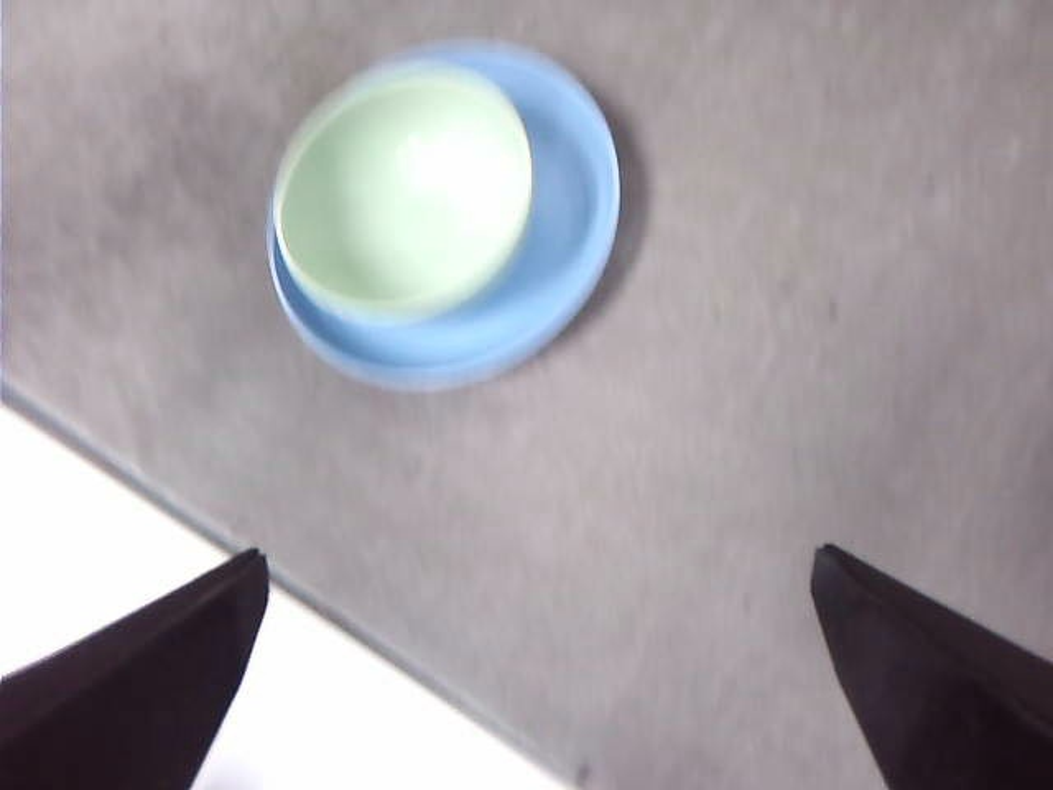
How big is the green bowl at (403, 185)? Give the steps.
Physical size: about 13.7 cm
Edge pixels: (402, 66), (402, 318)
Apparent size = 318 - 66 = 252 px
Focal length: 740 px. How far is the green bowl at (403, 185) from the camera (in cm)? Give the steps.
Distance = focal length * physical size / apparent size = 740 * 13.7 / 252 = 40.2 cm
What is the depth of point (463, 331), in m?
0.400
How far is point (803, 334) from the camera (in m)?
0.366
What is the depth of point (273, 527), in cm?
40.4
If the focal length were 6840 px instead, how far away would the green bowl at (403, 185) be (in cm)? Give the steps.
Distance = focal length * physical size / apparent size = 6840 * 13.7 / 252 = 371.9 cm
